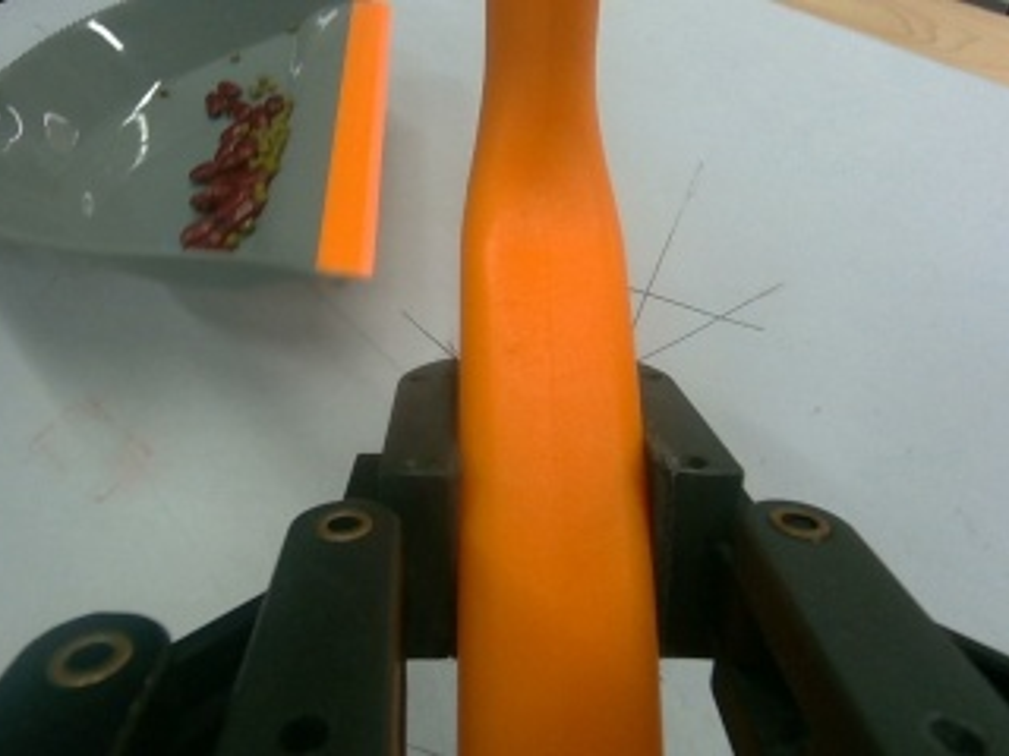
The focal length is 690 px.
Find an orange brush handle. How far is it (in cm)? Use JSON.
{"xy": [559, 653], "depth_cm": 7.4}
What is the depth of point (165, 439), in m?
0.243
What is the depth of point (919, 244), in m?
0.263
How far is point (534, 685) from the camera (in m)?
0.073
